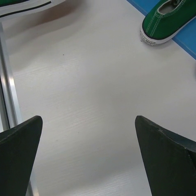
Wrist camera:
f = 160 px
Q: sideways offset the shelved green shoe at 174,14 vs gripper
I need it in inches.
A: Roughly 6.1 in right.
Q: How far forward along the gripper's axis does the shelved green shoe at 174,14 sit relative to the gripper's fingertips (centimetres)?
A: Roughly 22.6 cm.
